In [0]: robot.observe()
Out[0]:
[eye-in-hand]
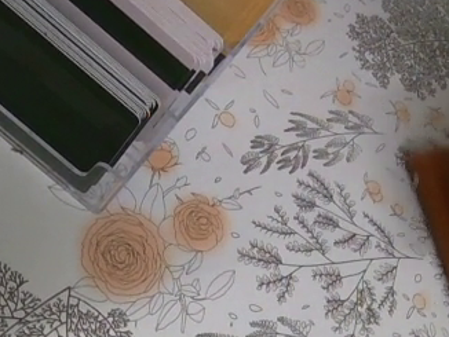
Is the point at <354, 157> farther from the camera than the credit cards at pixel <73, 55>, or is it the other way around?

the point at <354, 157>

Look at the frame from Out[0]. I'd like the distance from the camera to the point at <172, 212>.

0.257m

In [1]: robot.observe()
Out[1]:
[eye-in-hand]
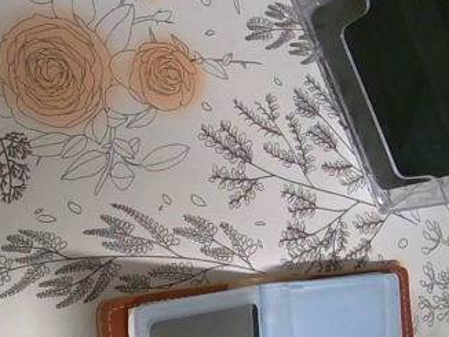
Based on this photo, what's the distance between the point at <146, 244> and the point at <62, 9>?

0.087m

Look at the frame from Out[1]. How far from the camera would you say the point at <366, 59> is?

0.233m

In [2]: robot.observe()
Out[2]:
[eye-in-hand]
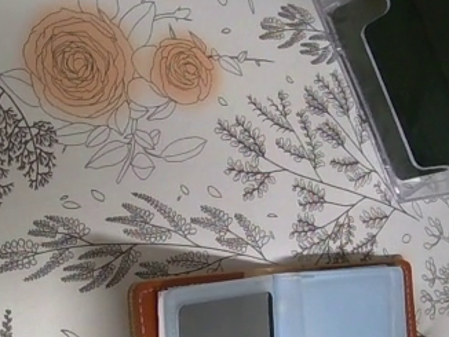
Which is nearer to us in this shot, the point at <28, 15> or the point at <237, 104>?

the point at <28, 15>

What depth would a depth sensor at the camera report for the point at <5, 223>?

0.165m

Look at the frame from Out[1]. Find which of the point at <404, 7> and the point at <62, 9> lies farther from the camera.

the point at <404, 7>

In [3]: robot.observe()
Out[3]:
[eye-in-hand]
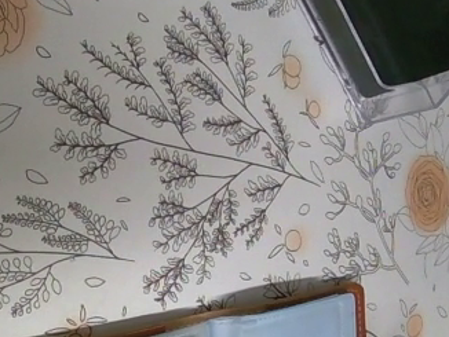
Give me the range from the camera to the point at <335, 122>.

0.236m

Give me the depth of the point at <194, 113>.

0.190m

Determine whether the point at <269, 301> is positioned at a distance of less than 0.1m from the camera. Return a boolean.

false

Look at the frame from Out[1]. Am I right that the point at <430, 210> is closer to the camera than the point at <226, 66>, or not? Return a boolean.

false

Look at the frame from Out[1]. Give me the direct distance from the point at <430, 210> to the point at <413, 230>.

0.016m

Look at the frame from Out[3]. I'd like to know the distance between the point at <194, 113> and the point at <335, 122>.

0.074m

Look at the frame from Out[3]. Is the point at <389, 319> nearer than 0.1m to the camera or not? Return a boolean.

false

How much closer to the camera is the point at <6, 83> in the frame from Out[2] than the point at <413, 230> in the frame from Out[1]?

0.092m

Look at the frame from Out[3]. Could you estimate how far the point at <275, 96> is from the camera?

0.214m

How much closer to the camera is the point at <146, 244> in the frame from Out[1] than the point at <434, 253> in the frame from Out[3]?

0.089m

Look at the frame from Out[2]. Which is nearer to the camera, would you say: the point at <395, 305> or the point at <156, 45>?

the point at <156, 45>

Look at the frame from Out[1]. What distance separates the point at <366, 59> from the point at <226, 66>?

0.060m

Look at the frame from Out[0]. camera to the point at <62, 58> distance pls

0.201m

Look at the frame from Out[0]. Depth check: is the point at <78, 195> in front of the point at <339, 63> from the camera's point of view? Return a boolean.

true

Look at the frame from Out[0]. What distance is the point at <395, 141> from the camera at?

0.352m

